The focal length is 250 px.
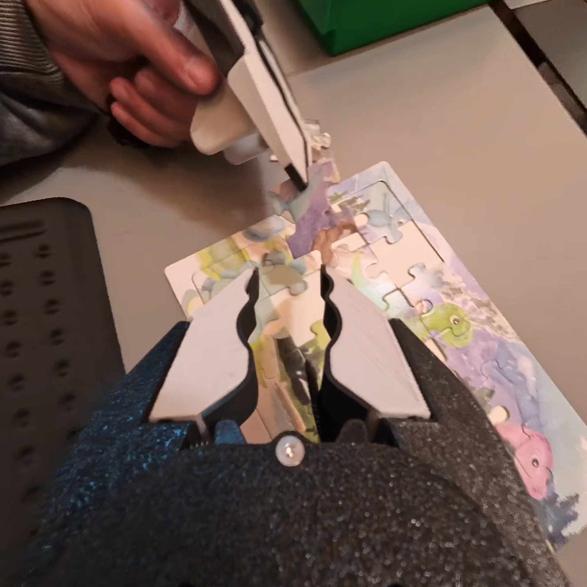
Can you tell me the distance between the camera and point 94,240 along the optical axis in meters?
0.197

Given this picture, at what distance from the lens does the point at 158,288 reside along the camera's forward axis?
19.3 centimetres

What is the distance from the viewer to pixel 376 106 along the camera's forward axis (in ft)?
0.790

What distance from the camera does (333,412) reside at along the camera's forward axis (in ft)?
0.248

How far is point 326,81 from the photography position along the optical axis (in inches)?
9.67

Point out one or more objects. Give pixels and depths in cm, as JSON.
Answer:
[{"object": "dark perforated mat", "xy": [47, 317], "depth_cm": 16.4}]

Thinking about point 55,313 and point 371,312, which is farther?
point 55,313

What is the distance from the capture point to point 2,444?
0.469 ft

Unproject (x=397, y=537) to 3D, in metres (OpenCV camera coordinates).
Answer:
(0.017, 0.040, 0.040)

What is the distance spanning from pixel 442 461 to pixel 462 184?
0.816ft

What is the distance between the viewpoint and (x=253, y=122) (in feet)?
0.444

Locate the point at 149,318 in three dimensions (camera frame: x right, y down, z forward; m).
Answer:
(-0.110, 0.019, 0.187)

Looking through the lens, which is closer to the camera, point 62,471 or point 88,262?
point 62,471

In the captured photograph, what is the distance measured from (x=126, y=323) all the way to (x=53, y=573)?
17.4 cm

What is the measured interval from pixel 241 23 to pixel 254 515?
0.197m

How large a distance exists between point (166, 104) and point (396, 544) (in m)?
0.229

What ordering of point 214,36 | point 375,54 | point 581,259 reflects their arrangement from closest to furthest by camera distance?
point 214,36 < point 581,259 < point 375,54

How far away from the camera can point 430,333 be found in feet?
0.628
